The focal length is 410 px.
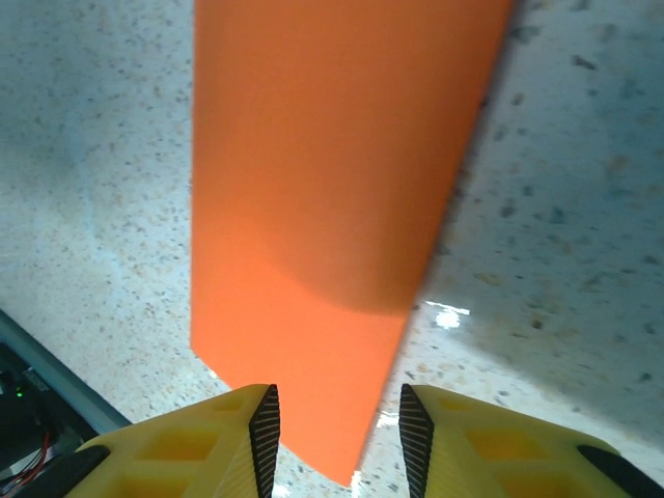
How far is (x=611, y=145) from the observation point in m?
0.074

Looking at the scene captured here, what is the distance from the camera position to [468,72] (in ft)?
0.278

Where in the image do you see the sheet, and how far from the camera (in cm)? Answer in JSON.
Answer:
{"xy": [332, 208], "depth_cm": 11.5}

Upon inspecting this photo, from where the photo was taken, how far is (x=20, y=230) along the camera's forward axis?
289mm

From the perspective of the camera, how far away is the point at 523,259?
9.0 centimetres

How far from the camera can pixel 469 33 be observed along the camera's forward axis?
0.082 m

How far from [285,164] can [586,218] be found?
0.079m

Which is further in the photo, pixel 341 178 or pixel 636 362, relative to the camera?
pixel 341 178

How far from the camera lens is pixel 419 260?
0.345 ft

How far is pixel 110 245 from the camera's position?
20.9 cm

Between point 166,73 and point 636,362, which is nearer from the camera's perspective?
point 636,362

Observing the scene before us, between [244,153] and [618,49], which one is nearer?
[618,49]

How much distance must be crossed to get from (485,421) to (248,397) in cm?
4.4

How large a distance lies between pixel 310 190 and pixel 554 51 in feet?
0.221

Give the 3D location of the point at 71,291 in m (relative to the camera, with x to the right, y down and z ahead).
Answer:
(-0.173, 0.025, 0.265)

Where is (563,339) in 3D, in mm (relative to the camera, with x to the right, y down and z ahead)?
(52, 19, 90)

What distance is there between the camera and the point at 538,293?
0.297 ft

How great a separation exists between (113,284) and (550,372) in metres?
0.215
